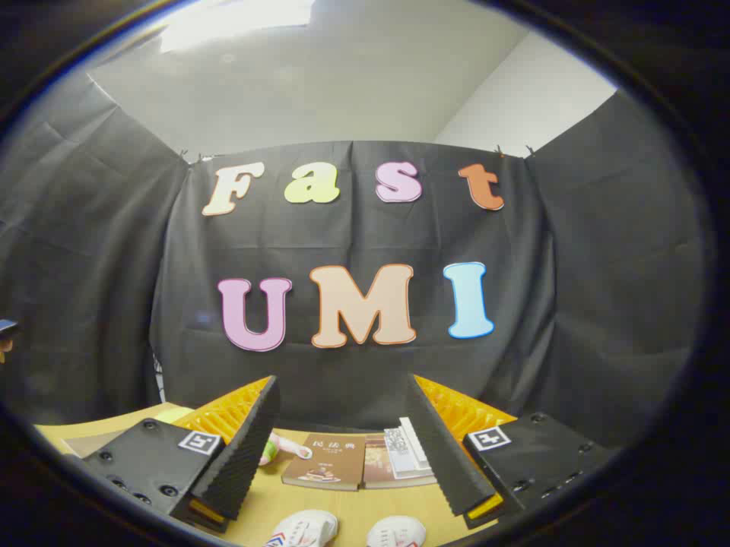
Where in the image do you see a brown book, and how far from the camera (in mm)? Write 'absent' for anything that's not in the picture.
(325, 461), 425 millimeters

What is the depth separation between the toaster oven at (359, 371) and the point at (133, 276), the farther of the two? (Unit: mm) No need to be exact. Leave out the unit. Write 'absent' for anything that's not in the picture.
absent

